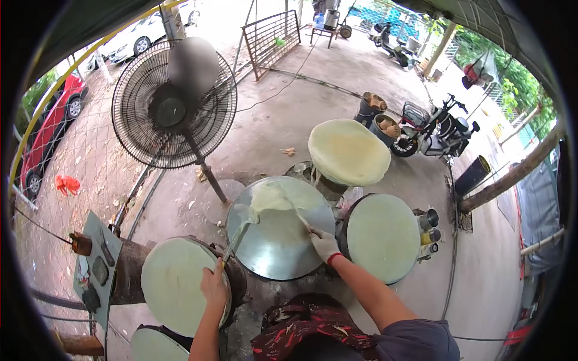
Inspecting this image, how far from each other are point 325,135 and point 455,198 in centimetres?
256.7

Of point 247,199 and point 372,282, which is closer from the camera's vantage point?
point 372,282

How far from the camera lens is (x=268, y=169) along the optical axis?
1.643 metres

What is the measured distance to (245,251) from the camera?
60.1 cm

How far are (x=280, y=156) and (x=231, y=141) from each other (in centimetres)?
55.3

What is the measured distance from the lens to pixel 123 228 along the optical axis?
4.124 ft

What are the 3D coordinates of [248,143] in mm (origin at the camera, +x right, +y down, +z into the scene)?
(-422, -407, 1817)

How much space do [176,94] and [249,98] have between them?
6.360ft

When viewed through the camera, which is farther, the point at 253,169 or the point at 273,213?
the point at 253,169

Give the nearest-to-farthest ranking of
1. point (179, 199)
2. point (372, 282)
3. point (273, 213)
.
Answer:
1. point (372, 282)
2. point (273, 213)
3. point (179, 199)

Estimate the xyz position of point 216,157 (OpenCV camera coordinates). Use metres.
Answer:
(-0.735, -0.260, 1.723)

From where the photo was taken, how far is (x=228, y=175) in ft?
5.300

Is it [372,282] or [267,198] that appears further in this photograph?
[267,198]

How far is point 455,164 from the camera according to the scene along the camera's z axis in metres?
2.196

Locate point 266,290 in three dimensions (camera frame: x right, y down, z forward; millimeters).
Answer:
(-181, 811, 1219)

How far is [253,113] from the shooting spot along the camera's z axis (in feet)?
6.698

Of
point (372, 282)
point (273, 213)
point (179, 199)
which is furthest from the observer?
point (179, 199)

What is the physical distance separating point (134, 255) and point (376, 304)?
3.106 feet

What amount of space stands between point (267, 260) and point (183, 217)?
1147mm

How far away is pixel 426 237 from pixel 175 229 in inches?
75.16

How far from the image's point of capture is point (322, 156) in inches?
29.37

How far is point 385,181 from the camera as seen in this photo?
72.16 inches

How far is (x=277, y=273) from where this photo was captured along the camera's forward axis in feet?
1.885
